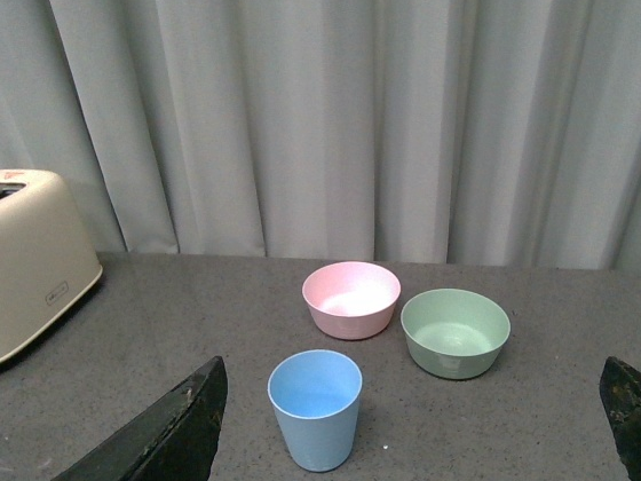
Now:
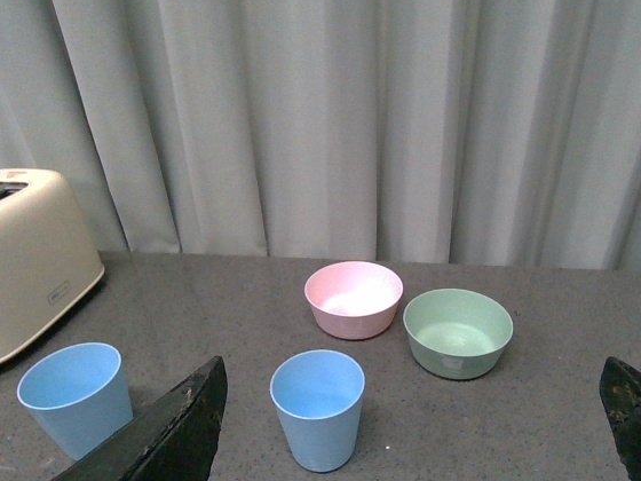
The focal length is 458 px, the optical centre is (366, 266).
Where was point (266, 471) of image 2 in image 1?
[264, 470]
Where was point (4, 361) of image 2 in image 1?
[3, 361]
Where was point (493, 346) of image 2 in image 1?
[491, 346]
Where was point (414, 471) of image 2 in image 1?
[412, 470]
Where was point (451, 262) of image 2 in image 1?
[449, 262]
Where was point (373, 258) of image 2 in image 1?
[371, 258]
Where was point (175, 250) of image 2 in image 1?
[173, 250]
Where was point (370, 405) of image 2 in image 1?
[367, 405]
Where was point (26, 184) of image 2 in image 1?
[24, 185]
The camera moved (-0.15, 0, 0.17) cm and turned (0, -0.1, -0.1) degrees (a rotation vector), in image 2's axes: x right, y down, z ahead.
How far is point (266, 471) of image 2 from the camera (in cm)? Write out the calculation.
In image 1: (264, 470)
Lens distortion: small
Corrected for the turn = (264, 470) rotated by (0, 0.1, 0.1) degrees = (264, 470)
Disparity in x = 264 - 266 = -2 px, too small to triangulate
Depth ≈ 39.2 cm
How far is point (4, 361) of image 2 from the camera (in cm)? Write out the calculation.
In image 1: (3, 361)
Lens distortion: small
Corrected for the turn = (3, 361) rotated by (0, 0.1, 0.1) degrees = (4, 360)
Disparity in y = 360 - 361 = -1 px, too small to triangulate
Depth ≈ 49.6 cm
